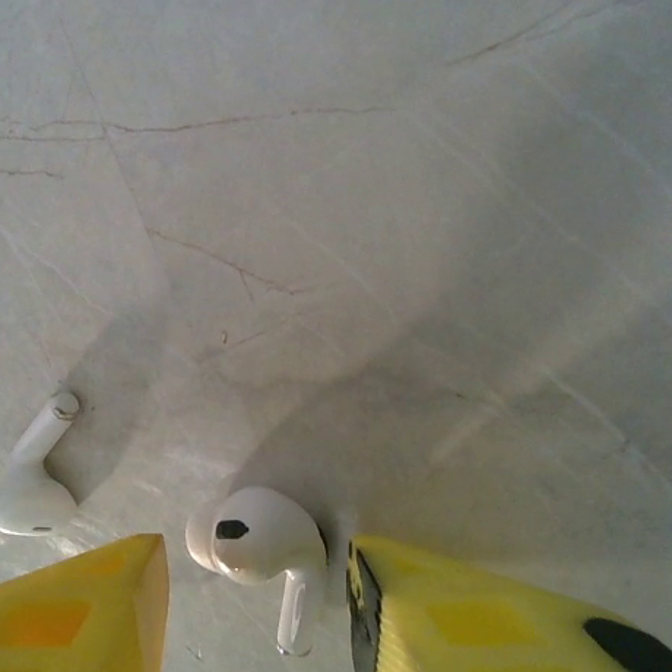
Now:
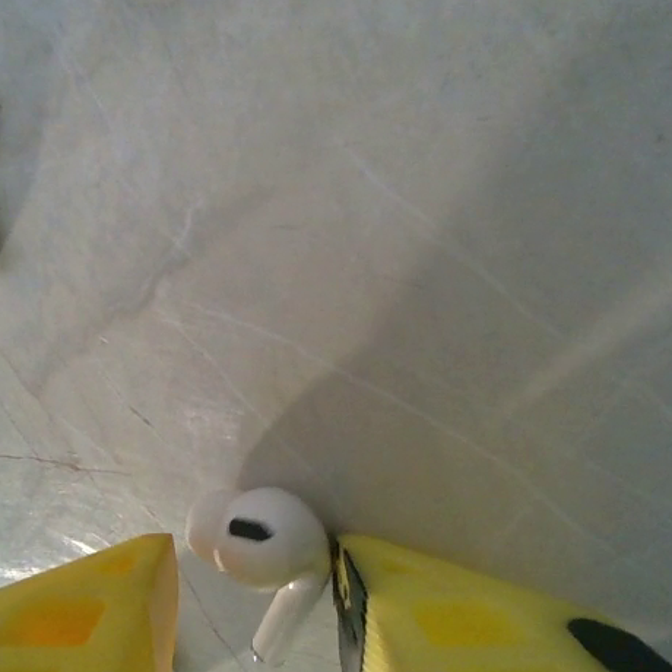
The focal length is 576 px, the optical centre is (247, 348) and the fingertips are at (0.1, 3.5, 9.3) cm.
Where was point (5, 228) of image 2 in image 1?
[84, 492]
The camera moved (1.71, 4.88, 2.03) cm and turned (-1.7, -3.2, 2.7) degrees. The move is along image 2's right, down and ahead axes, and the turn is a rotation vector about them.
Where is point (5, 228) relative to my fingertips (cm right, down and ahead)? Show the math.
In image 1: (84, 492)
Lens distortion: small
Corrected for the turn = (84, 492) rotated by (1.7, 3.2, -2.7) degrees = (126, 479)
Disparity in y = 479 - 228 = 251 px
Pixels from centre = 479 - 348 = 131 px
Depth = (focal length * move down - pixels from centre * move ahead) / disparity = (576 * 4.88 - 131 * 2.03) / 251 = (2810.88 - 265.93) / 251 = 2544.95 / 251 = 10.1 cm
Right of the camera = (x - centre x) * depth / focal length = (5 - 247) * 10.1 / 576 = -4.2 cm
Down from the camera = (y - centre y) * depth / focal length = (228 - 348) * 10.1 / 576 = -2.1 cm
Offset = (right, down, depth) - fingertips = (-4.2, -2.1, 10.1) - (0.1, 3.5, 9.3) = (-4.3, -5.6, 0.8) cm
Would closing now pinch that exact spot? no
